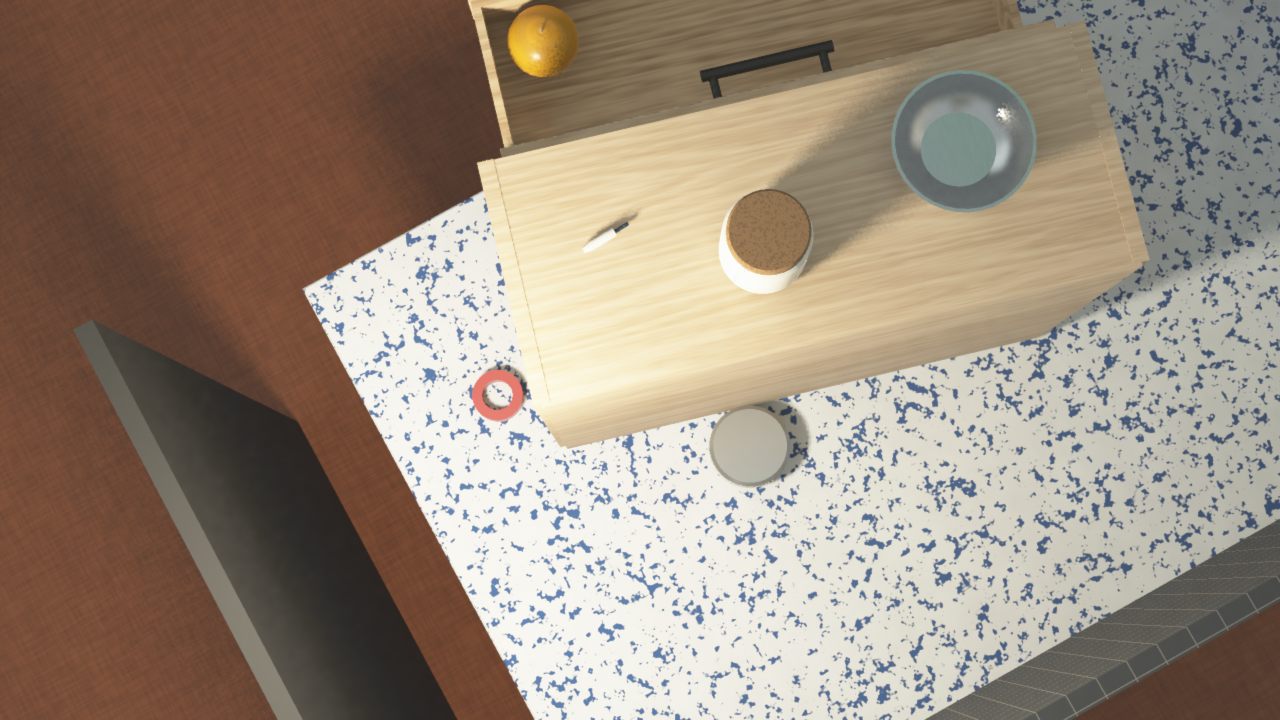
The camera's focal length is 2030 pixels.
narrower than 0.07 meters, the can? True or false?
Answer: false
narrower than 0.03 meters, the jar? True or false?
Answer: false
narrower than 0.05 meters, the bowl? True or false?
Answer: false
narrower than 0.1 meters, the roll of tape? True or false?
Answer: true
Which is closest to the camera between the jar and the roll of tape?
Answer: jar
